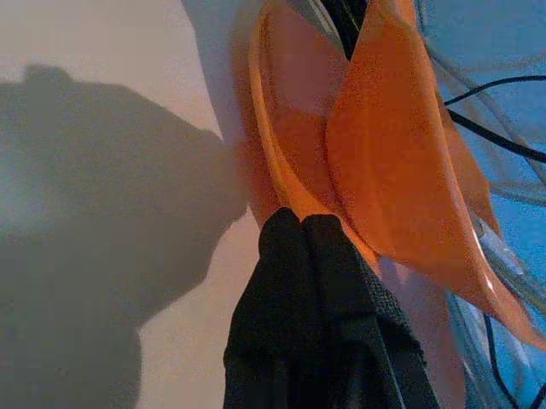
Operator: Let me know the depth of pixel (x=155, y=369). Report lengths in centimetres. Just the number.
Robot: 8.2
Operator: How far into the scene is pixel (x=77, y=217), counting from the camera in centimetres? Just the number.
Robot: 8.3
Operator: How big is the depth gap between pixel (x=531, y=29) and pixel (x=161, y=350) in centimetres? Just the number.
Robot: 21.7
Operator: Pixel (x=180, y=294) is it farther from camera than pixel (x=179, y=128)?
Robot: No.
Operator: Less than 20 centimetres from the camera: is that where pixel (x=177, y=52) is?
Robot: Yes.
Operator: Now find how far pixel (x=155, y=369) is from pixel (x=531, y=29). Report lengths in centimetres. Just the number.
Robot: 38.8
